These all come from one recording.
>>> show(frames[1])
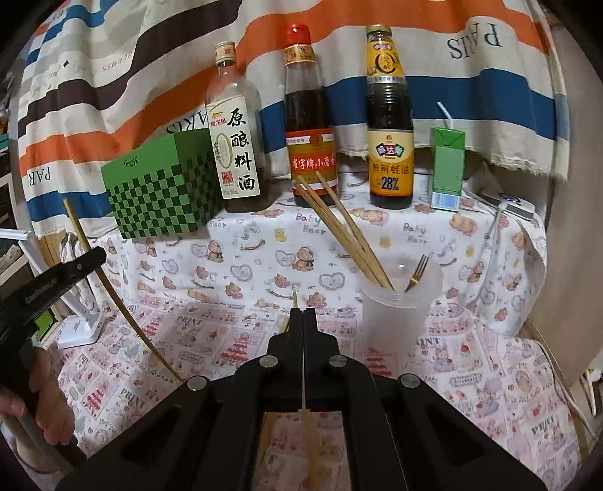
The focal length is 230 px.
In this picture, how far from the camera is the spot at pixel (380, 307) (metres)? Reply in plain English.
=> Relative to the camera, the spot at pixel (380, 307) sits at a depth of 0.223m.
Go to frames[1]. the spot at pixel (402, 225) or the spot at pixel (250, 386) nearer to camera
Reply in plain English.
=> Of the spot at pixel (402, 225) and the spot at pixel (250, 386), the one in front from the camera's view is the spot at pixel (250, 386).
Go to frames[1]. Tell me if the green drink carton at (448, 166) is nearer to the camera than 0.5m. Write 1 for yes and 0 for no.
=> 1
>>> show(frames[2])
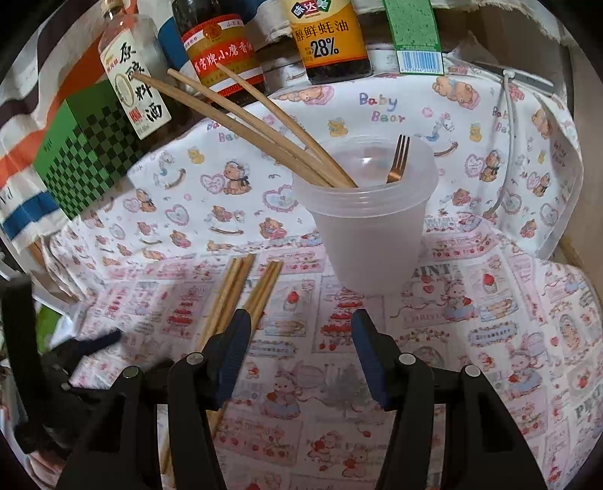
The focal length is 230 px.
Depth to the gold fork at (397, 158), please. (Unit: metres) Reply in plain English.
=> The camera is separated from the gold fork at (397, 158) by 0.158m.
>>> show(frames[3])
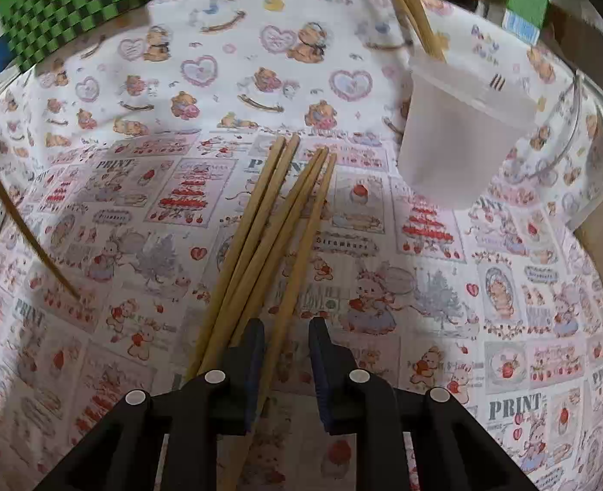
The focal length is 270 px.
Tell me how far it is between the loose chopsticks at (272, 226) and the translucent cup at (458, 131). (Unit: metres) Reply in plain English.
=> Straight-line distance, the loose chopsticks at (272, 226) to the translucent cup at (458, 131): 0.134m.
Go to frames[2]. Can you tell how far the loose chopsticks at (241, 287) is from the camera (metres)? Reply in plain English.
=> The camera's distance to the loose chopsticks at (241, 287) comes out to 0.228m.
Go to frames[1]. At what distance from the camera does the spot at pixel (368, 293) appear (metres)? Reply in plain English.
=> The distance between the lens and the spot at pixel (368, 293) is 0.228m.
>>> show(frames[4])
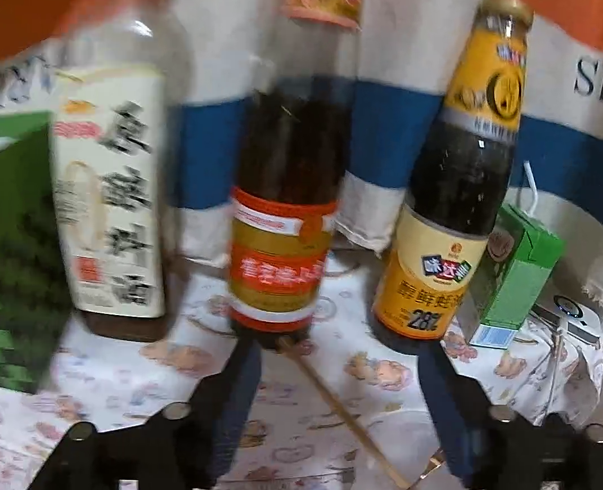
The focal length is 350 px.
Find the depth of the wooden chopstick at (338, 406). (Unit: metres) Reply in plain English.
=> The distance between the lens and the wooden chopstick at (338, 406) is 0.212m.
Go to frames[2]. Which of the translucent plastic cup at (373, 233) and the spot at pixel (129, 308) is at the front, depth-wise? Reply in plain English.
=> Of the translucent plastic cup at (373, 233) and the spot at pixel (129, 308), nearest the camera position is the translucent plastic cup at (373, 233).
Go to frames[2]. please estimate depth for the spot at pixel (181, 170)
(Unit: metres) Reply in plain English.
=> The spot at pixel (181, 170) is at a depth of 0.206m.
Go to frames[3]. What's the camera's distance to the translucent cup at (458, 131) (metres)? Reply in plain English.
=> The translucent cup at (458, 131) appears at a camera distance of 0.131m.
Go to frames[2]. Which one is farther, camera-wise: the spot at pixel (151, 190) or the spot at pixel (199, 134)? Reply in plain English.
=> Looking at the spot at pixel (151, 190) and the spot at pixel (199, 134), the one further back is the spot at pixel (151, 190).
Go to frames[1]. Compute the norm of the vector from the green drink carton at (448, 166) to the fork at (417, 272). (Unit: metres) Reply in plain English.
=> As the crow flies, the green drink carton at (448, 166) to the fork at (417, 272) is 0.140m.
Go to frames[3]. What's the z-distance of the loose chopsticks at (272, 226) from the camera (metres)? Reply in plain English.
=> Along the camera's viewing axis, the loose chopsticks at (272, 226) are 0.166m out.
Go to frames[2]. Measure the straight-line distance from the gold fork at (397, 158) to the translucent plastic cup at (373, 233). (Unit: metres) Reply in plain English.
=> The direct distance between the gold fork at (397, 158) and the translucent plastic cup at (373, 233) works out to 0.078m.
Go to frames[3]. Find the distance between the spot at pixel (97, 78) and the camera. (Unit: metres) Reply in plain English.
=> The picture puts the spot at pixel (97, 78) at a depth of 0.167m.
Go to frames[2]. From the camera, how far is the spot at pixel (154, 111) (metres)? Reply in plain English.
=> Looking through the camera, the spot at pixel (154, 111) is about 0.178m away.
